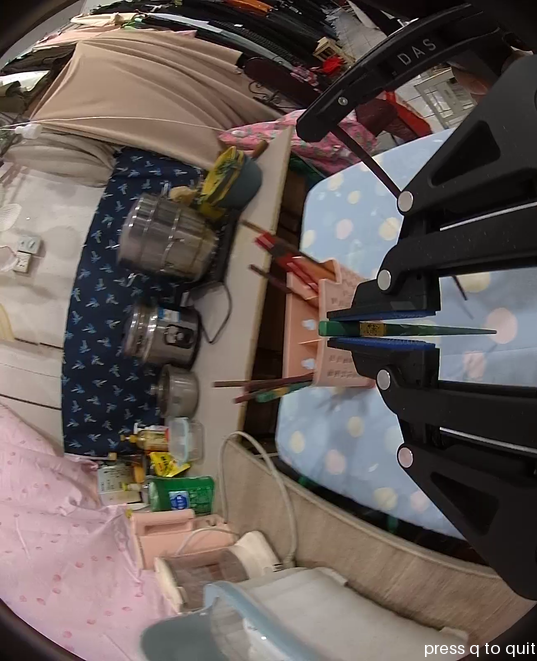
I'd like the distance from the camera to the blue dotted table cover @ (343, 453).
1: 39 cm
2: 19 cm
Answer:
1
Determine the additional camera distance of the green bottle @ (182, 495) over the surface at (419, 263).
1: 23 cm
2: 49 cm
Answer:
2
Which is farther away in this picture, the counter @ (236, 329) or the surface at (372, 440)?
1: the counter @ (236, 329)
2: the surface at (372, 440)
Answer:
1
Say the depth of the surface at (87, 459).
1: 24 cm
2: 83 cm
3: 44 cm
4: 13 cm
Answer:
2
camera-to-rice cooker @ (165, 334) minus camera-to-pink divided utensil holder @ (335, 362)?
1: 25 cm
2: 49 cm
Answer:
2
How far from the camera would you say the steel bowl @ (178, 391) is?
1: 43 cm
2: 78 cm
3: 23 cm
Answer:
2
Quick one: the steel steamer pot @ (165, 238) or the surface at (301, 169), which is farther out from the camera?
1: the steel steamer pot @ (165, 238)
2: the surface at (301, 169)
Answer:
2
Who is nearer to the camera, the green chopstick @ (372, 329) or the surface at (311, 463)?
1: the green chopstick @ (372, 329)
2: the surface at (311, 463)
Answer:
1
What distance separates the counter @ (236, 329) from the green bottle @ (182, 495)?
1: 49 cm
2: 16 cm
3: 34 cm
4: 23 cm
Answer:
1
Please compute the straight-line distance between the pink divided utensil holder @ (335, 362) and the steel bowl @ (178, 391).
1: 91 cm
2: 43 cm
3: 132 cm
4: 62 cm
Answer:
4
